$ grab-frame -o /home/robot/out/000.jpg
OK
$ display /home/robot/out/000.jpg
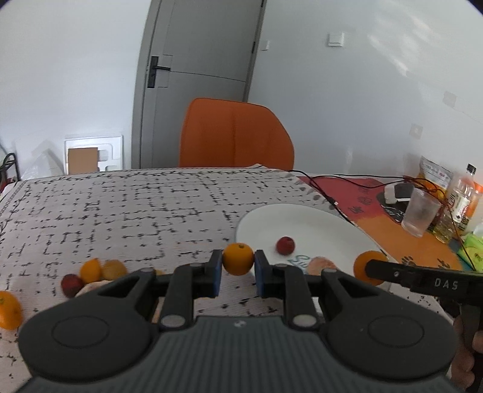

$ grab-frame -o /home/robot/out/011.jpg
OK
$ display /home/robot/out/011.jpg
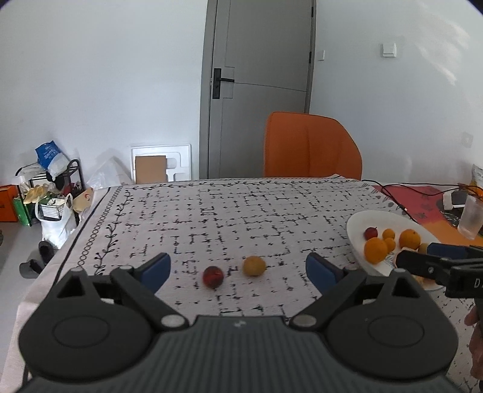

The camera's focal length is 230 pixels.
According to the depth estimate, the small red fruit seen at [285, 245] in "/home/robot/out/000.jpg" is 281 millimeters from the camera.
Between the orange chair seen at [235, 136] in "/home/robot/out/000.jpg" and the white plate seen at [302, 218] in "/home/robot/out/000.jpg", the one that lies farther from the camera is the orange chair.
